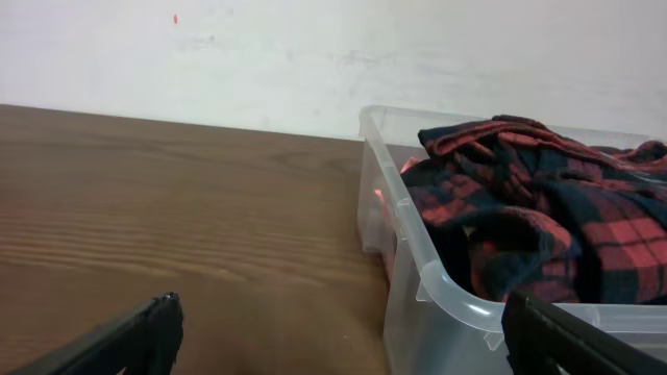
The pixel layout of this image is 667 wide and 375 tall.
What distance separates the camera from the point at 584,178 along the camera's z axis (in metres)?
0.234

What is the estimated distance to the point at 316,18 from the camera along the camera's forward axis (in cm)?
51.7

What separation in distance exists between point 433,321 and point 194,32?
20.99 inches

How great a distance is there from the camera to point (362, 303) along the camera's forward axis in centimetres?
31.1

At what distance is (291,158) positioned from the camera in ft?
1.753

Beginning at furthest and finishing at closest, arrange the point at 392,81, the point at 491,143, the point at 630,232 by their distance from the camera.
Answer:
the point at 392,81 → the point at 491,143 → the point at 630,232

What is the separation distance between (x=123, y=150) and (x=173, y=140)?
0.073m

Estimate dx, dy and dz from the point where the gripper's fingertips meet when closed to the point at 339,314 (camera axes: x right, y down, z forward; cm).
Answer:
(0.4, 7.7, 20.2)

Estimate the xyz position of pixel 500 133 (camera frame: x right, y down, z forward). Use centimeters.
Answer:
(13.6, -4.5, 27.9)

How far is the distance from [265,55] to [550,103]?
514mm

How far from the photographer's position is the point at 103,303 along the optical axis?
273mm

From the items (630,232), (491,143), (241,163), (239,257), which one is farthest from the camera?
(241,163)

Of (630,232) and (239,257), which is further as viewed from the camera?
(239,257)

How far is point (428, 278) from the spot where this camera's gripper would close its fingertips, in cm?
8.1

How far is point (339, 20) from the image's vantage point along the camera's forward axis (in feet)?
1.707

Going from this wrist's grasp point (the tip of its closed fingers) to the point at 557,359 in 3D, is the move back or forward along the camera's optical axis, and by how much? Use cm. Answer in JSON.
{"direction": "back", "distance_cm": 1.9}

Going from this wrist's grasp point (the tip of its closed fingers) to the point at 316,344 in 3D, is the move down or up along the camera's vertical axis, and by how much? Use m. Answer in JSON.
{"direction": "down", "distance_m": 0.091}

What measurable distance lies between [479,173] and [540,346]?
0.211 metres

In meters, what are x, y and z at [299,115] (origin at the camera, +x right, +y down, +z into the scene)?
(-0.064, -0.129, 0.595)

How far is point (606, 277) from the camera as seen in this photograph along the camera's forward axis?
6.95 inches

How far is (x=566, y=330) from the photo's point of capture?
7.2 cm

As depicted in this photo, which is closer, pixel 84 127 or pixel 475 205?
pixel 475 205

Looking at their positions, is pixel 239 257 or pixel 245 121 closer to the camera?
pixel 239 257

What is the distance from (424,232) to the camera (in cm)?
18.9

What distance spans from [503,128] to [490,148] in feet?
0.069

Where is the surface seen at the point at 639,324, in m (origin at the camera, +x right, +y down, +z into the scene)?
(0.143, 0.064, 0.158)

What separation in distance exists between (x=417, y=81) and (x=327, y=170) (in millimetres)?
222
